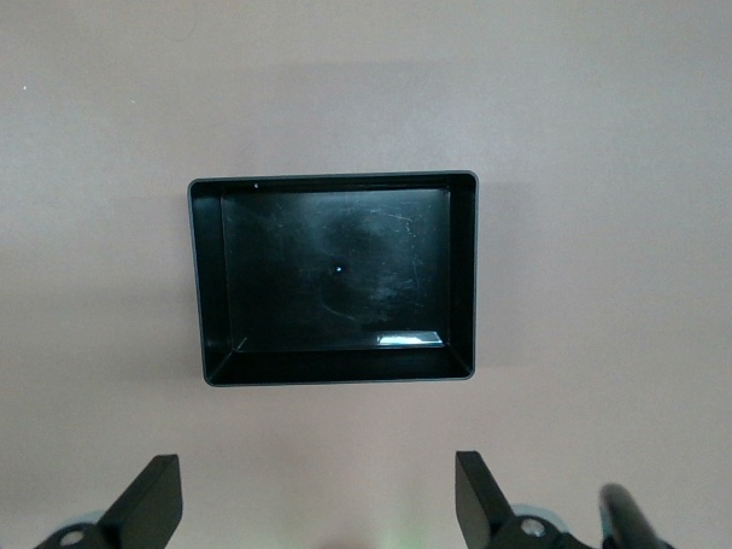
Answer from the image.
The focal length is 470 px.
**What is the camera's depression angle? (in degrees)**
81

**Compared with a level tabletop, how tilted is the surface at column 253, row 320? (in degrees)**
1

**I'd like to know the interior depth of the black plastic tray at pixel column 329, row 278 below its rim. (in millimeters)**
92

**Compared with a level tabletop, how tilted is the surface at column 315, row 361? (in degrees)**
88

